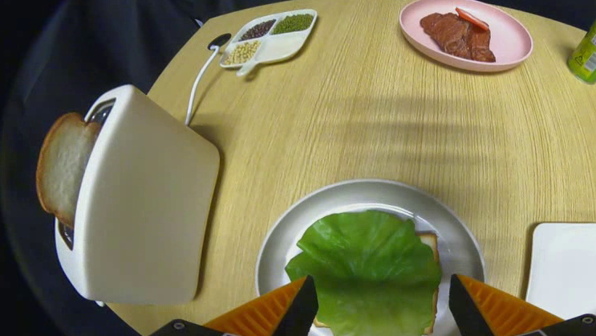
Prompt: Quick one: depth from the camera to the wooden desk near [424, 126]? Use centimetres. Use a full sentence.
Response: The range from the camera to the wooden desk near [424, 126] is 26.2 cm.

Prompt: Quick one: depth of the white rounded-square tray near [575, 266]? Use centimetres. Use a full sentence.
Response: The range from the camera to the white rounded-square tray near [575, 266] is 13.3 cm.

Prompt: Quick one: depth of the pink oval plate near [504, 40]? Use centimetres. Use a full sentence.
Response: The range from the camera to the pink oval plate near [504, 40] is 27.0 cm.

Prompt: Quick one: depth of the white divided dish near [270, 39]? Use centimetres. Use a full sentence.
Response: The range from the camera to the white divided dish near [270, 39] is 41.0 cm.

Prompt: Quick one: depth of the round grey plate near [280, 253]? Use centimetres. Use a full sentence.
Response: The range from the camera to the round grey plate near [280, 253] is 24.2 cm.

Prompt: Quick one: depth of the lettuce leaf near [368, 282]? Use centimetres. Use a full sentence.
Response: The range from the camera to the lettuce leaf near [368, 282] is 19.4 cm.

